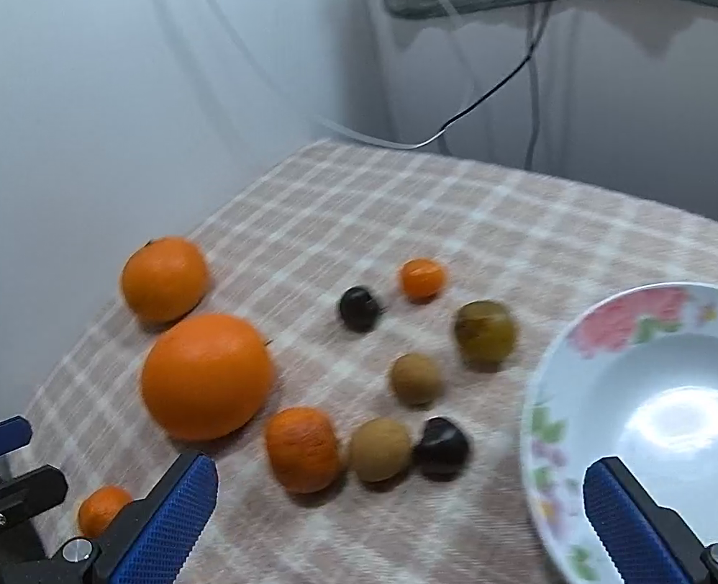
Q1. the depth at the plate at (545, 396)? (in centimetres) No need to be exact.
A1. Roughly 17 cm.

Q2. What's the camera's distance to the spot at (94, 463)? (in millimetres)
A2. Roughly 238 mm from the viewpoint.

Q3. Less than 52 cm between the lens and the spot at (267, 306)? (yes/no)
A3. Yes.

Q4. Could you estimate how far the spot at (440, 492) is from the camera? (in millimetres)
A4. 177 mm.

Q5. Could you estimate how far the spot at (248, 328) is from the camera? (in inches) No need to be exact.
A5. I'd say 9 in.

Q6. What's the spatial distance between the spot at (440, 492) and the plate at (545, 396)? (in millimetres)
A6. Somewhere around 62 mm.

